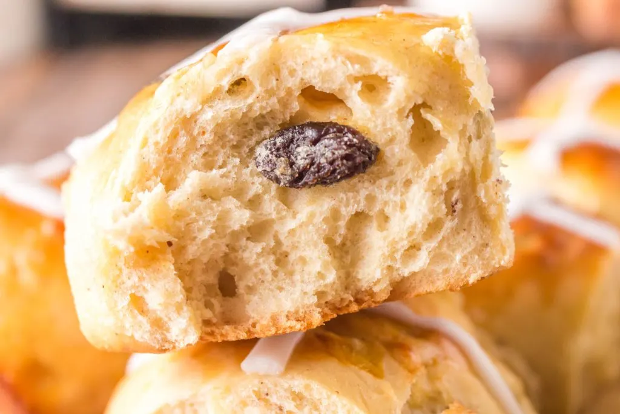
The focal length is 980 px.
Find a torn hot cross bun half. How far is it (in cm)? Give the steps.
Location: (290, 183)
Endpoints: (70, 267), (488, 105)
Apparent size = sqrt((488 - 70)**2 + (267 - 105)**2) = 448 px
Physical size ~ 5.9 cm
Depth = focal length * physical size / apparent size = 980 * 5.9 / 448 = 12.9 cm
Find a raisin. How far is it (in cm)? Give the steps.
Location: (315, 154)
Endpoints: (254, 159), (378, 148)
Apparent size = sqrt((378 - 254)**2 + (159 - 148)**2) = 124 px
Physical size ~ 1.6 cm
Depth = focal length * physical size / apparent size = 980 * 1.6 / 124 = 12.6 cm
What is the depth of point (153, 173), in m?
0.13
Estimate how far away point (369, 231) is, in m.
0.13
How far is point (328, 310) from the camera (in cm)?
13.4
